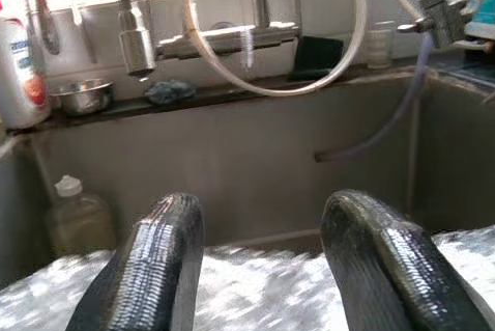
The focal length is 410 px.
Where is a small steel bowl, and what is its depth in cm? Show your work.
Pixel: (88, 97)
Edges: (59, 103), (110, 92)
Apparent size = sqrt((110 - 59)^2 + (103 - 92)^2) = 52 px
True size: about 6.7 cm
Depth = focal length * true size / apparent size = 410 * 6.7 / 52 = 52.8 cm
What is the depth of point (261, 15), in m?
0.517
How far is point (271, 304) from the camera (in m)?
0.131
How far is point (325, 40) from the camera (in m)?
0.567
